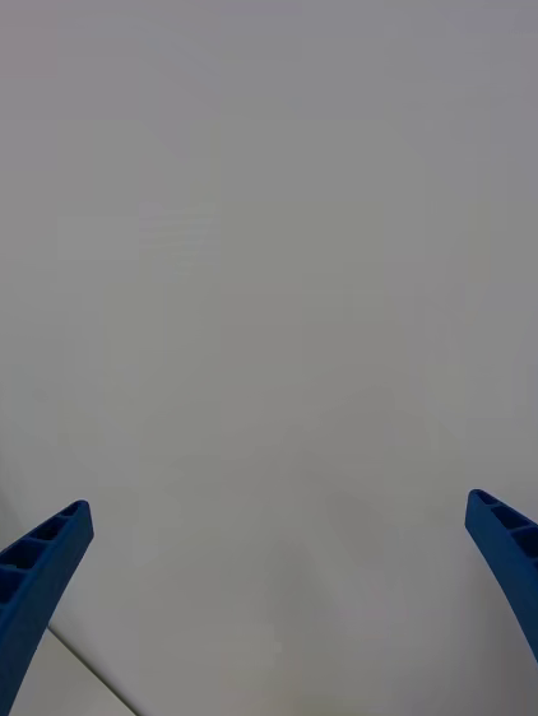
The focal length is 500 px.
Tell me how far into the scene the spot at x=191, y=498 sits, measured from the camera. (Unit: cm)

34.2 centimetres

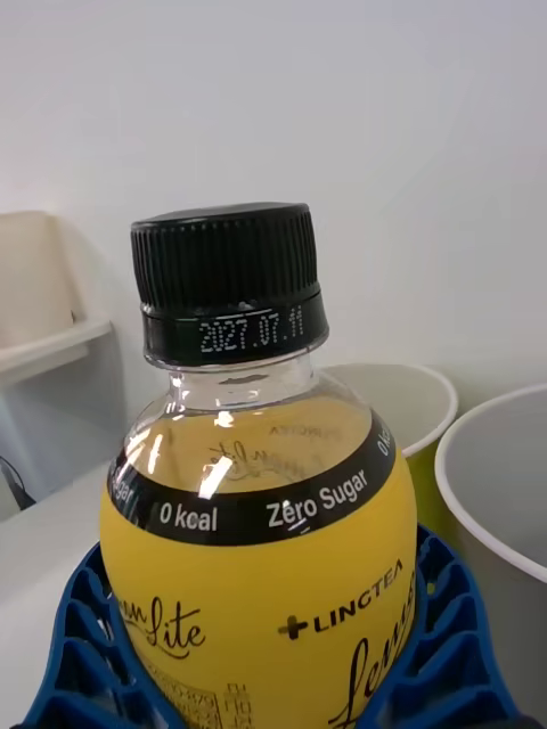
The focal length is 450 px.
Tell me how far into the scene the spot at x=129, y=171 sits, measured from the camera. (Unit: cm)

65.0 centimetres

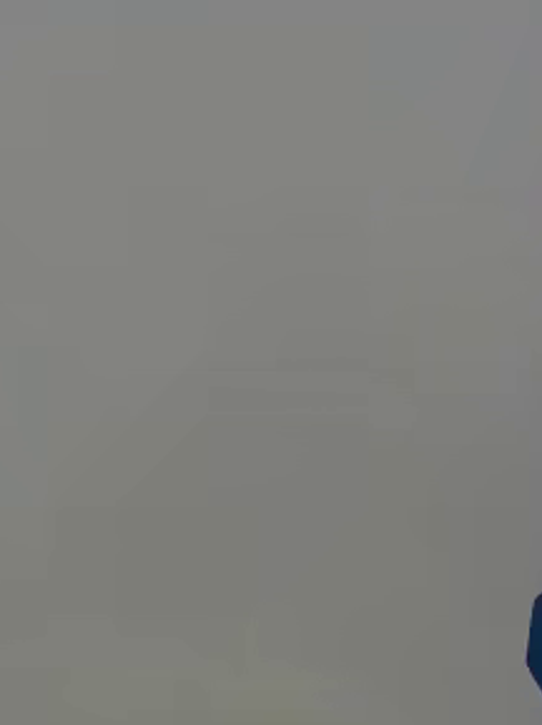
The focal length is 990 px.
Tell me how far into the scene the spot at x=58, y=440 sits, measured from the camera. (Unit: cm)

45.6 centimetres

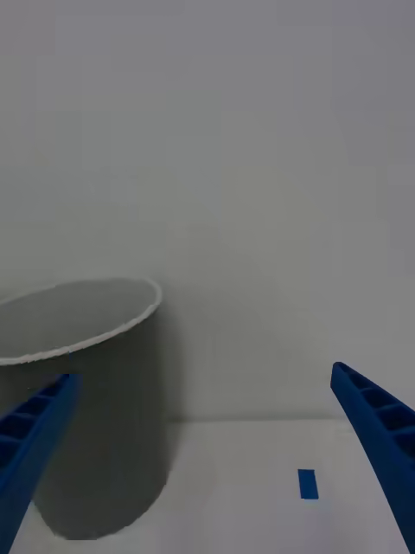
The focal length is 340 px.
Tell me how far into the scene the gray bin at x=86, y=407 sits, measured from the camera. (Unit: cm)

28.9 centimetres

